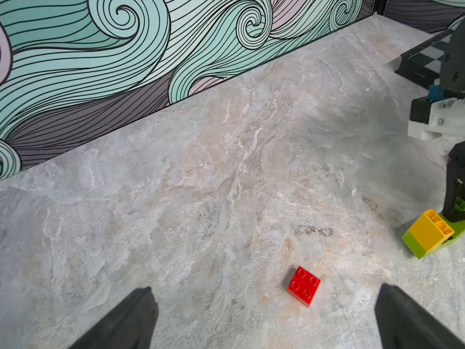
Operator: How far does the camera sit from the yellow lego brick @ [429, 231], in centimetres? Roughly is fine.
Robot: 28 cm
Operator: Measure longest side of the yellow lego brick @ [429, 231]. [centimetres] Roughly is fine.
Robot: 6 cm
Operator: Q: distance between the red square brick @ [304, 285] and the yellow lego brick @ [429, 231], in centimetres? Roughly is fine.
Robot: 16 cm
